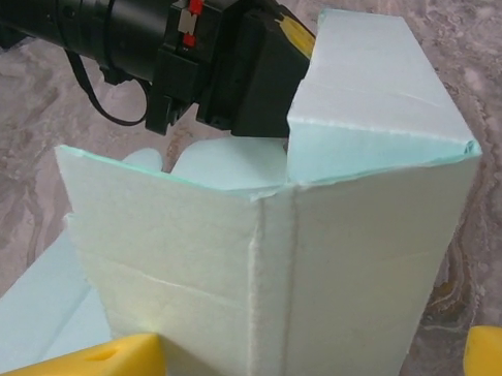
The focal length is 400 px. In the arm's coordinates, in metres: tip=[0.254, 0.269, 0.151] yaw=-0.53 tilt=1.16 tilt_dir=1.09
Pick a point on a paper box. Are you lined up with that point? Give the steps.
Paper box: pixel (281, 273)
Going straight down, the gripper lands at: (313, 349)
Gap right in the picture ~ -0.002 m
Gap up in the picture ~ 0.003 m
Picture right, in the arm's axes = (cos(yaw), sin(yaw)) = (cos(-0.53), sin(-0.53)) = (0.863, -0.506)
Picture up, in the arm's axes = (-sin(yaw), cos(yaw)) = (0.506, 0.863)
Move = gap right * picture right + gap up * picture up = -0.002 * (0.863, -0.506) + 0.003 * (0.506, 0.863) = (0.000, 0.004) m
New position = tip + move = (0.254, 0.269) + (0.000, 0.004) = (0.254, 0.273) m
Length of the move = sqrt(0.000**2 + 0.004**2) = 0.004 m
Lined up (within 0.02 m)? 0.004 < 0.02, so yes
